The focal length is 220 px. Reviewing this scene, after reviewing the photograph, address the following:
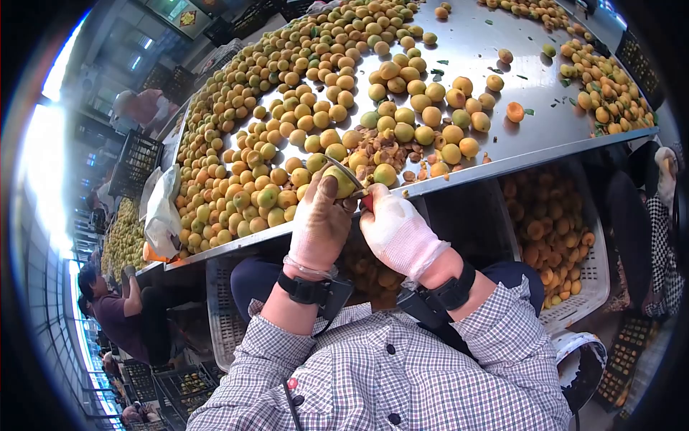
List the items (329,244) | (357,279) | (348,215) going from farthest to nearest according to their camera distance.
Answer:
(357,279) > (348,215) > (329,244)

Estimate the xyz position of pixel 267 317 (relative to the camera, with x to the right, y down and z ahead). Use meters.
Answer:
(-0.127, 0.137, 0.285)

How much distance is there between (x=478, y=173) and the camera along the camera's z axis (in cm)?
34.8

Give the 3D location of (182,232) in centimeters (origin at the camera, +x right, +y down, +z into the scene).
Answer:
(-57.6, 3.2, 57.7)

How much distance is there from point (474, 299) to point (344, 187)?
0.21 metres

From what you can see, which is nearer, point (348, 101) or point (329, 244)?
point (329, 244)

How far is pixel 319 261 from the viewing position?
0.29m

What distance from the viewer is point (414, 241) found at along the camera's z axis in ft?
0.79

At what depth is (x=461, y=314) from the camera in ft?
0.74

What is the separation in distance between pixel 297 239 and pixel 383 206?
0.12m

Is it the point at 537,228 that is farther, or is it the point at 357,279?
the point at 357,279

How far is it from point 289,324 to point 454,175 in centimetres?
36.5

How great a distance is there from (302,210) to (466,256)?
615 millimetres

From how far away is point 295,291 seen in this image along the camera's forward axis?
0.954ft

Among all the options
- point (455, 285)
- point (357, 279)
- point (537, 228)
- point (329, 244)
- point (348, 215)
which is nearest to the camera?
point (455, 285)

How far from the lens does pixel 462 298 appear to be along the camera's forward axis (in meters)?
0.22

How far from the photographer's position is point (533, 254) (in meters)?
0.48

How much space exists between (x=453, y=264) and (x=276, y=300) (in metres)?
0.24

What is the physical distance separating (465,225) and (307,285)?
1.920ft

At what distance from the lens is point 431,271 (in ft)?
0.77

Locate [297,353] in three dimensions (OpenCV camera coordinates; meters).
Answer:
(-0.087, 0.197, 0.285)

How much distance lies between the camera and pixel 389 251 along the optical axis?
250 mm

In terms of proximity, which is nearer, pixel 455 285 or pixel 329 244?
pixel 455 285
